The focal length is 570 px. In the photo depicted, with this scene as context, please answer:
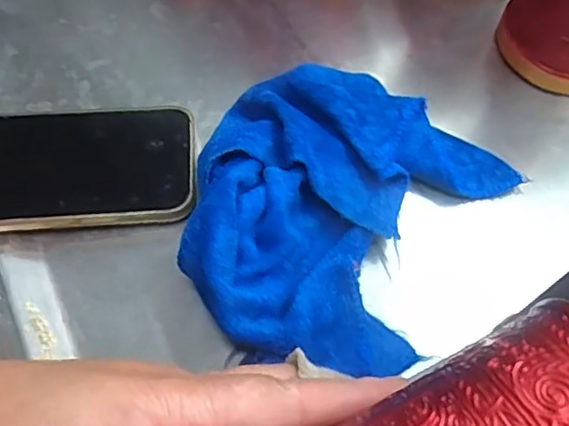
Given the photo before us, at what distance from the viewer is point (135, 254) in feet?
1.043

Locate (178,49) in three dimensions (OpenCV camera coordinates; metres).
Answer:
(-0.072, -0.112, 0.389)

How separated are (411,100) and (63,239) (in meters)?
0.213

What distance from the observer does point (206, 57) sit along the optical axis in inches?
15.24

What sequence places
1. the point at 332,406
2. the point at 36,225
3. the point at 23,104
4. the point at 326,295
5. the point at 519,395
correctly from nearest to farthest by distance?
the point at 519,395 → the point at 332,406 → the point at 326,295 → the point at 36,225 → the point at 23,104

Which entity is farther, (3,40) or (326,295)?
(3,40)

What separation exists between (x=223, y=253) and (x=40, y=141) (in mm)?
142

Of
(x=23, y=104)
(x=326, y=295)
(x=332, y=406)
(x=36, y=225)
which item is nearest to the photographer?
(x=332, y=406)

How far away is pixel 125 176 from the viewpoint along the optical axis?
317mm

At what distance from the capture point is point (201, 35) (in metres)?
0.398

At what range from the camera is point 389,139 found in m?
0.318

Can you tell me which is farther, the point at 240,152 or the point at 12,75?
the point at 12,75

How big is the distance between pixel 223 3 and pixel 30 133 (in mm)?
173

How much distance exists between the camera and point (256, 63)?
1.250ft

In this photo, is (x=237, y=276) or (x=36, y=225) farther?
(x=36, y=225)

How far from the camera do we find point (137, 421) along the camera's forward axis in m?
0.155

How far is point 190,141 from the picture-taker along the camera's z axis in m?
0.329

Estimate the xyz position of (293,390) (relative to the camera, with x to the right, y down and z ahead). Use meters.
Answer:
(0.003, 0.054, 0.174)

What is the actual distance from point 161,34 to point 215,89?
6.5 cm

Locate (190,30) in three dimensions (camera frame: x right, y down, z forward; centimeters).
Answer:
(-6.6, -12.8, 39.9)

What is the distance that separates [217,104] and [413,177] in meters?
0.132

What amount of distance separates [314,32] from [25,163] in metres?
0.206

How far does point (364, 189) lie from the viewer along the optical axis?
30.9cm
